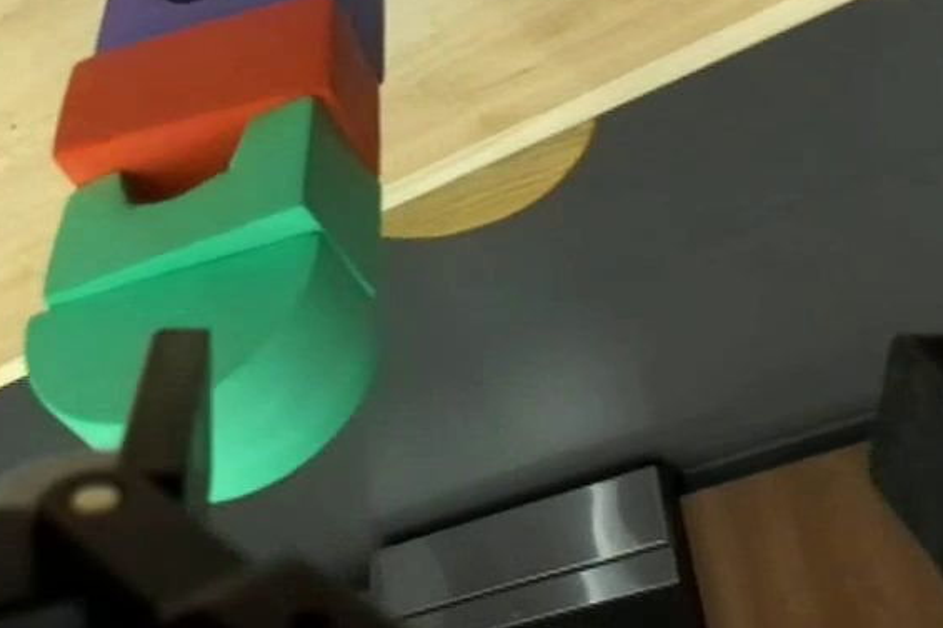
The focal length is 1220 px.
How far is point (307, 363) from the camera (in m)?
0.27
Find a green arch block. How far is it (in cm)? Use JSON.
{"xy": [297, 189], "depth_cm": 27.2}
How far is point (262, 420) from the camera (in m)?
0.27
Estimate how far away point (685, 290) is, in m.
2.42
